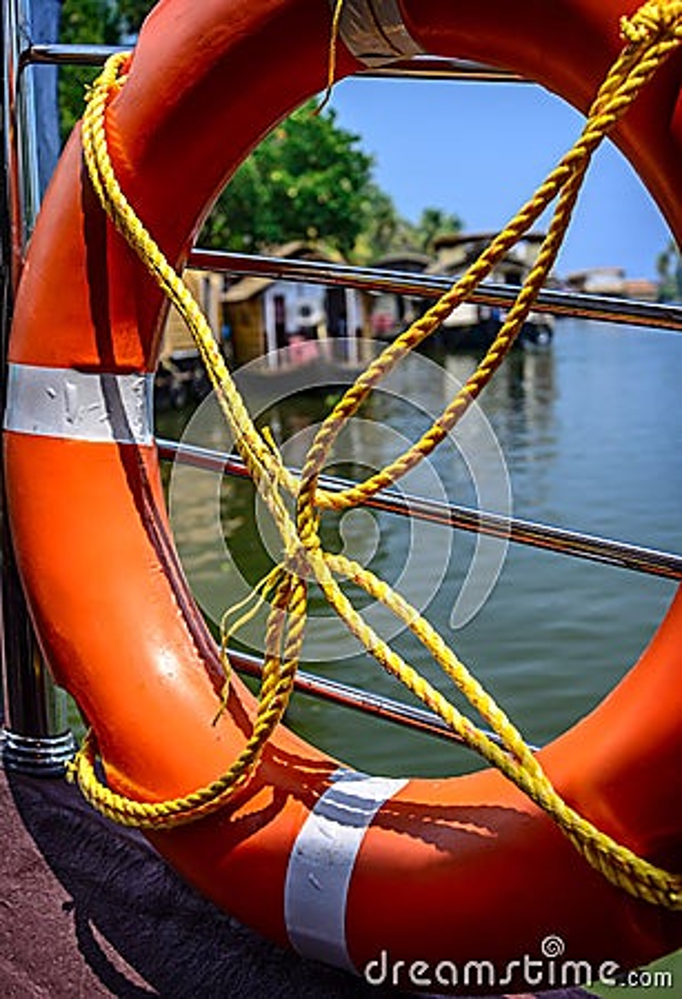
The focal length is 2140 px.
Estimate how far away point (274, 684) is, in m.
1.386
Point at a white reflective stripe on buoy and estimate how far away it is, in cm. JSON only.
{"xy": [332, 864], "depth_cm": 138.9}
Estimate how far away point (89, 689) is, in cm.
142.3
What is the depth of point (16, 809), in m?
1.495
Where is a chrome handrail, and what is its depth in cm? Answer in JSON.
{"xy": [360, 700], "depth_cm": 146.7}
